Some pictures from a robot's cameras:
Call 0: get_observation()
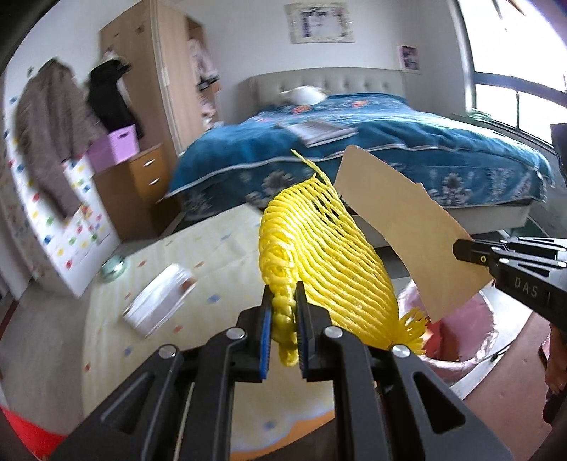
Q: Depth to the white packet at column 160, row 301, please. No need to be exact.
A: 28 cm
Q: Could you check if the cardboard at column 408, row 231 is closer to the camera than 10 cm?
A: No
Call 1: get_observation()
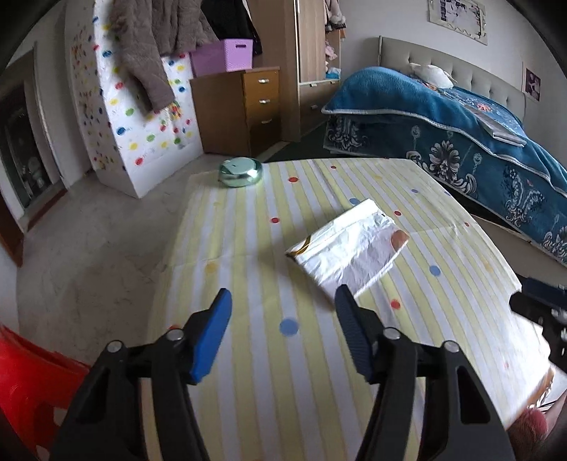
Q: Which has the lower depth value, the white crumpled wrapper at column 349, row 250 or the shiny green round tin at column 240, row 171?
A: The white crumpled wrapper
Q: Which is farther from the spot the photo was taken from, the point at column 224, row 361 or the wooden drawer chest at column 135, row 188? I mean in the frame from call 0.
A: The wooden drawer chest at column 135, row 188
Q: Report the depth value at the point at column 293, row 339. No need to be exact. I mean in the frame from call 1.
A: 15 cm
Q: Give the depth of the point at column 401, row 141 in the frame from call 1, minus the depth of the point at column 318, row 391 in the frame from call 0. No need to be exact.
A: 27 cm
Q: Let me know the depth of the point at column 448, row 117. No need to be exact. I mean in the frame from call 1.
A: 32 cm
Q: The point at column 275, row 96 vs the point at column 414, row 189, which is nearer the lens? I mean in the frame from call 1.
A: The point at column 414, row 189
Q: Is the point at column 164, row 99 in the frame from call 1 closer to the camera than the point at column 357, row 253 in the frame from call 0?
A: No
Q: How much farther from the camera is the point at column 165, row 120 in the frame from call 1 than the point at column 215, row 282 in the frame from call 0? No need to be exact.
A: 71 cm
